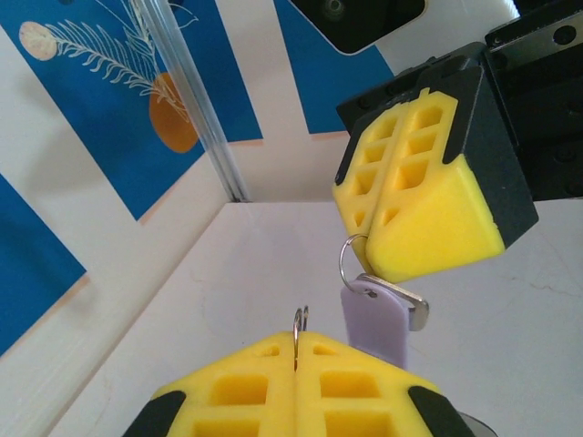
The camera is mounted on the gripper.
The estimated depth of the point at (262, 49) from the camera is 66.9cm.
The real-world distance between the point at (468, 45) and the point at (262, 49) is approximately 60.9cm.
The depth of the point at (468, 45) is 12.8cm.
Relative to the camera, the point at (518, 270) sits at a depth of 49.9cm.
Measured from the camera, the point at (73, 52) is 55.1cm away.
